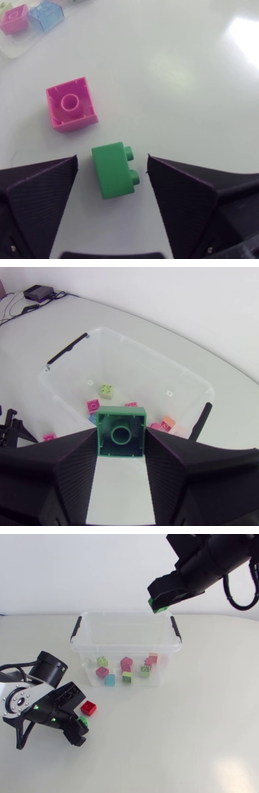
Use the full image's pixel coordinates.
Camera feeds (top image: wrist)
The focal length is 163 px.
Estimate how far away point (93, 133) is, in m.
0.128
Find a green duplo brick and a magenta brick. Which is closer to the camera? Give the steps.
Green duplo brick: pixel (115, 168), depth ~ 9.2 cm
Magenta brick: pixel (72, 104), depth ~ 11.9 cm
Compare the depths: 9.2 < 11.9
Closer: green duplo brick
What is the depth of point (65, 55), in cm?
14.9
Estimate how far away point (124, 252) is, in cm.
10.0
